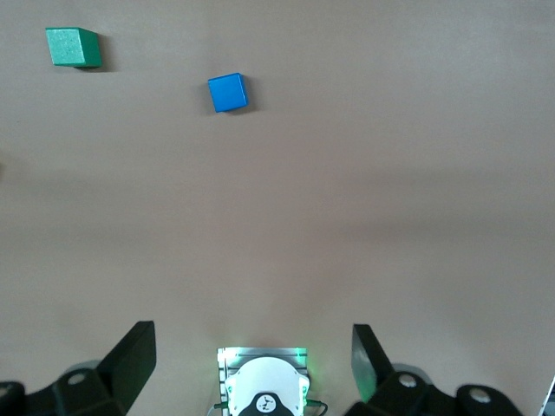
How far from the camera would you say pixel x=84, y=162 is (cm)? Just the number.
59.0
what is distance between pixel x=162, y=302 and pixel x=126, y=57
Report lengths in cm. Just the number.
46.0
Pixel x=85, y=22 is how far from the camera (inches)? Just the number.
20.4
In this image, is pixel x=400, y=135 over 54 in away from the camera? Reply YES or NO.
NO
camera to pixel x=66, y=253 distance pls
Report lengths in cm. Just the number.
64.7
